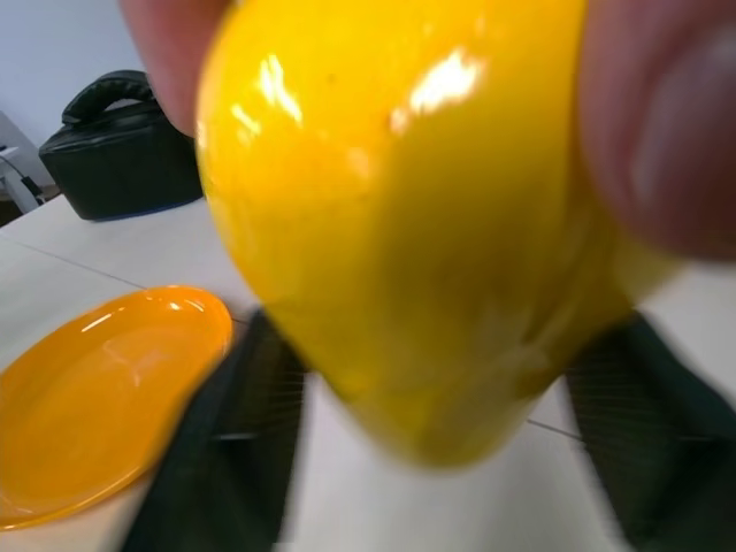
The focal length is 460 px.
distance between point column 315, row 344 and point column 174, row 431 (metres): 0.022
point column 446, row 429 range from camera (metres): 0.074
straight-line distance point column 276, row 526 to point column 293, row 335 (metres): 0.029
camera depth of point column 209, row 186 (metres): 0.063
